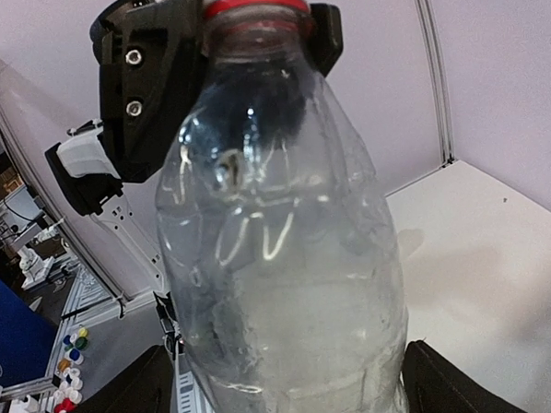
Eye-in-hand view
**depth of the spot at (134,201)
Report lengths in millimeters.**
655 mm

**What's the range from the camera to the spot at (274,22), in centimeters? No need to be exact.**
7 cm

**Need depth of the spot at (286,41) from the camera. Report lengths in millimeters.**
67 mm

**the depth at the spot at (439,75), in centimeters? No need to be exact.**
70 cm

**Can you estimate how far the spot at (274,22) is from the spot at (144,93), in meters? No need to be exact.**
0.07 m

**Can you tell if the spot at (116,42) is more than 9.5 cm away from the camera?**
Yes

